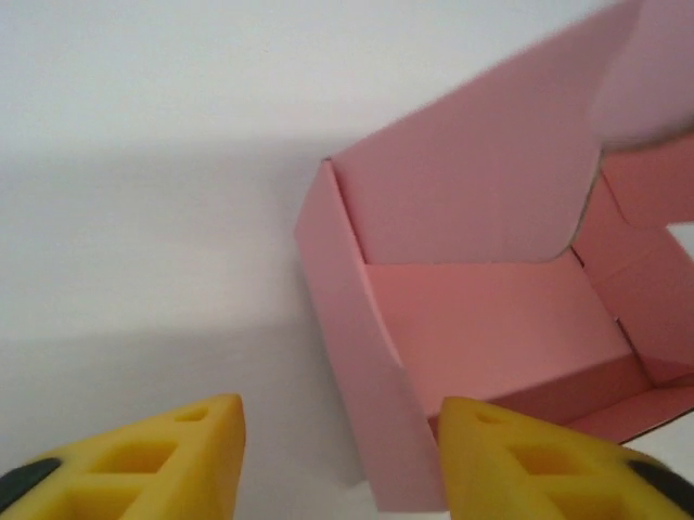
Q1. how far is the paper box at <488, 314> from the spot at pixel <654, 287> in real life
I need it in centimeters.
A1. Roughly 8.0 centimeters.

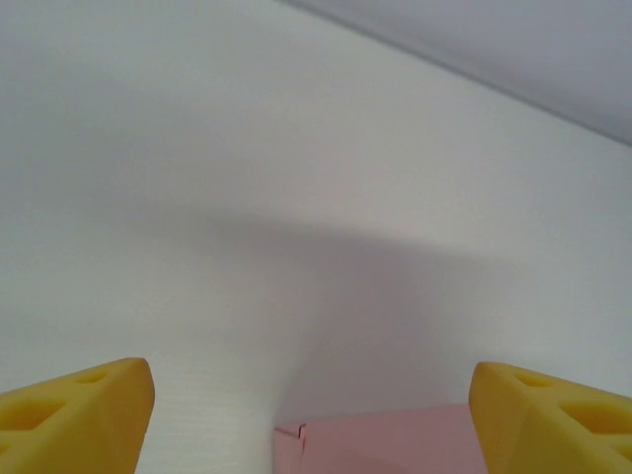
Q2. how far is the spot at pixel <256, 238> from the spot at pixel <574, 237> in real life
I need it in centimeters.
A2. Roughly 38.0 centimeters.

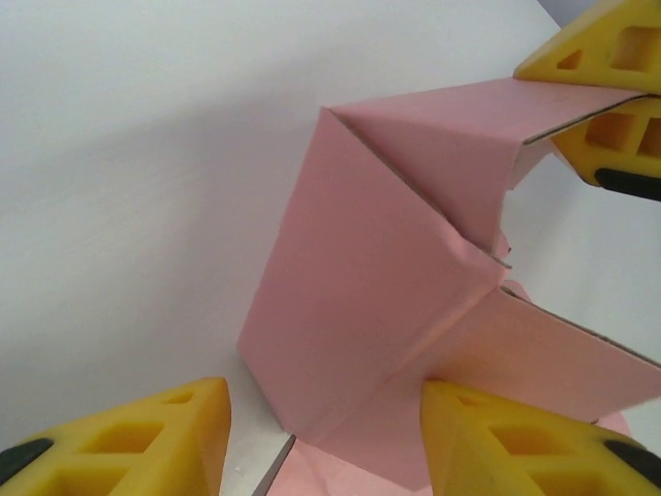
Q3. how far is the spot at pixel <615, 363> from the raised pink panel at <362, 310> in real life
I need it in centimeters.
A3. Roughly 4.9 centimeters.

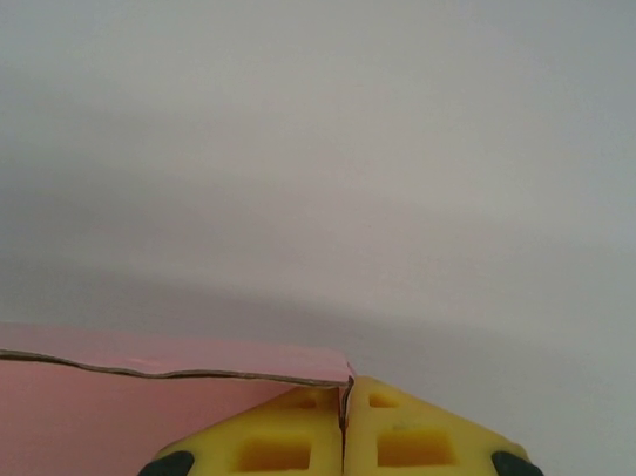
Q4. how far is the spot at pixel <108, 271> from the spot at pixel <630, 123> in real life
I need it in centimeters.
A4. Roughly 34.7 centimeters.

